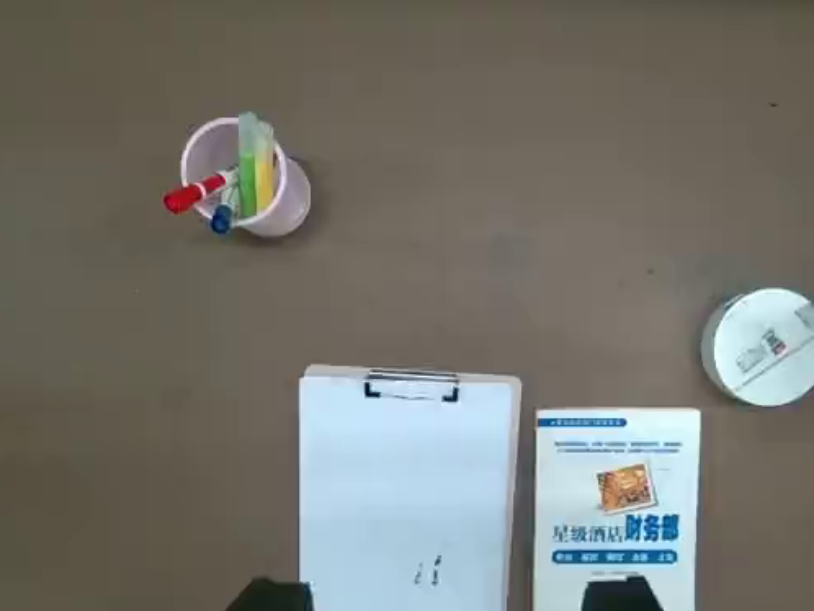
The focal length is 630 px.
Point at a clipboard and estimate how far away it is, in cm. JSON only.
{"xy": [406, 450], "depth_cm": 65.6}
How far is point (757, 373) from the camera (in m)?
0.627
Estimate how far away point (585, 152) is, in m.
0.631
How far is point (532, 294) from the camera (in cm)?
64.7
